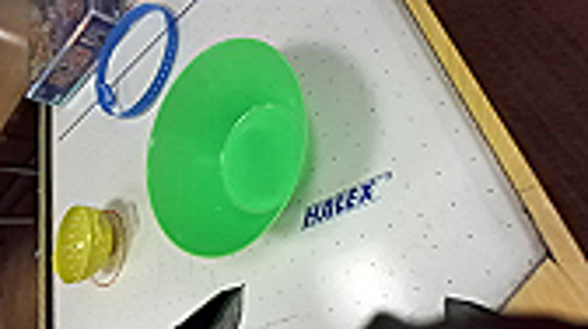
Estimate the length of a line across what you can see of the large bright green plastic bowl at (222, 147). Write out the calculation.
Physical span ≈ 17.0 cm
Opposite edges: (148, 147), (302, 147)
Span in the image = 302 - 148 = 154 px
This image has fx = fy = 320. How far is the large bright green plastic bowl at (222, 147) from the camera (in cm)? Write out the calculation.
Distance from the camera = focal length × physical span / span in the image = 320 × 17.0 / 154 = 35.3 cm
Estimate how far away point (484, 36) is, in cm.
88.5
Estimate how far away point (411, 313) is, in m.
0.23
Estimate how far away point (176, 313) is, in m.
0.38
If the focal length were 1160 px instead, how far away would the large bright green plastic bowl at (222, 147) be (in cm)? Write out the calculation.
Distance from the camera = focal length × physical span / span in the image = 1160 × 17.0 / 154 = 128.1 cm
